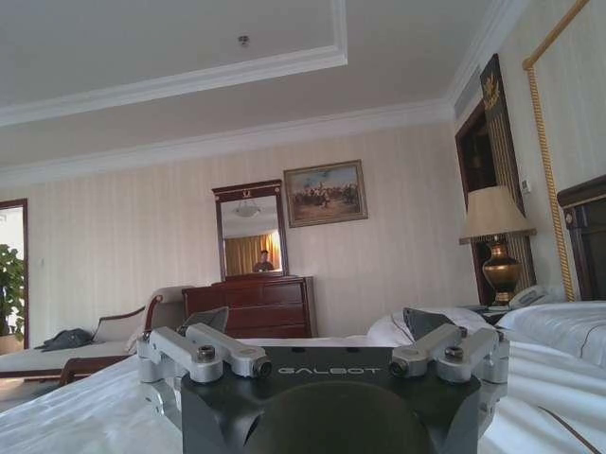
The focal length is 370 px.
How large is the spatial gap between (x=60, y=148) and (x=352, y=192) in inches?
117.89

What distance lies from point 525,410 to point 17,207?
5.06 m

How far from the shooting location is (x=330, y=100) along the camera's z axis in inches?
131.32

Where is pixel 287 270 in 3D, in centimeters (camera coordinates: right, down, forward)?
(-11.1, 38.7, 357.1)

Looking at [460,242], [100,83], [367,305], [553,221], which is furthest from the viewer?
[367,305]

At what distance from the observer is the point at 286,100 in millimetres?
3248

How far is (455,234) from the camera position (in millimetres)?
3383

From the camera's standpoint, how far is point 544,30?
1.83 m

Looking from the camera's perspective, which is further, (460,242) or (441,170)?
(441,170)

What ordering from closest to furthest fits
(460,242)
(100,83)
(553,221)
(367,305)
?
(553,221) → (460,242) → (100,83) → (367,305)

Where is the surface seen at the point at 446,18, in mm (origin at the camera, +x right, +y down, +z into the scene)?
(950, -1366, 2370)

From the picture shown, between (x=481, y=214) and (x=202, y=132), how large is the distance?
8.935ft

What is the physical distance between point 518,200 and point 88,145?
12.553 feet

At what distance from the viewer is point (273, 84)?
2.95 m

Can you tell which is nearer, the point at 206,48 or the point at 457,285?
the point at 206,48

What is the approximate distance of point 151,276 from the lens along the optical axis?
379.7 centimetres

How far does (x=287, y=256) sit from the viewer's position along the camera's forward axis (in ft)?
11.79

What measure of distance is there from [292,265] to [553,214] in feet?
7.31

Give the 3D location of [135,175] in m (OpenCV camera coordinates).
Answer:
(-1.738, -0.581, 3.938)

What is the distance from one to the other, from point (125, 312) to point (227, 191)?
1641mm

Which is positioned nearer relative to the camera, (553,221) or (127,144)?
(553,221)

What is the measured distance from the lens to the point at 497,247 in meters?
2.17

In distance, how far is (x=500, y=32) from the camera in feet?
7.53
